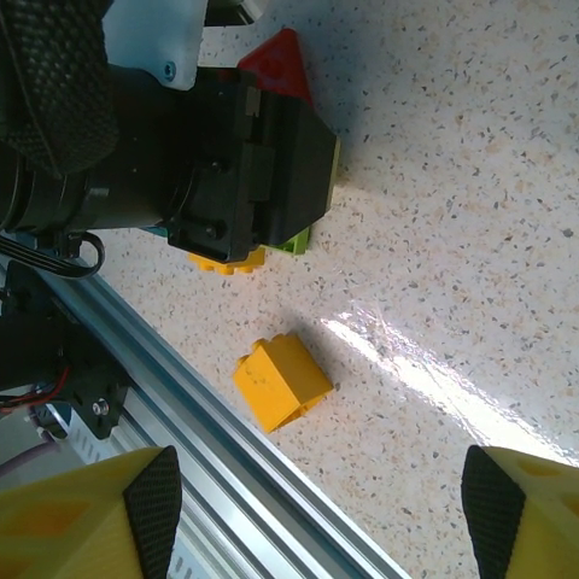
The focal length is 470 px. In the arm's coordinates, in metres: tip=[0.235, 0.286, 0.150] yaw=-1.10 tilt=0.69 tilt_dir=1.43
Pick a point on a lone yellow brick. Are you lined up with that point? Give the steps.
Lone yellow brick: at (280, 379)
Where the gripper would land, going straight down: (499, 347)
Gap right in the picture ≈ -0.100 m
Gap up in the picture ≈ -0.021 m
Picture right, in the arm's axes = (cos(yaw), sin(yaw)) = (cos(-1.10), sin(-1.10)) = (0.454, -0.891)
Picture up, in the arm's axes = (-sin(yaw), cos(yaw)) = (0.891, 0.454)
Move = gap right × picture right + gap up × picture up = -0.100 × (0.454, -0.891) + (-0.021) × (0.891, 0.454) = (-0.064, 0.080) m
New position = tip + move = (0.235, 0.286) + (-0.064, 0.080) = (0.171, 0.366) m
Distance to move = √((-0.064)² + 0.080²) = 0.102 m
Lined up (within 0.02 m)? 0.102 ≥ 0.02, so no
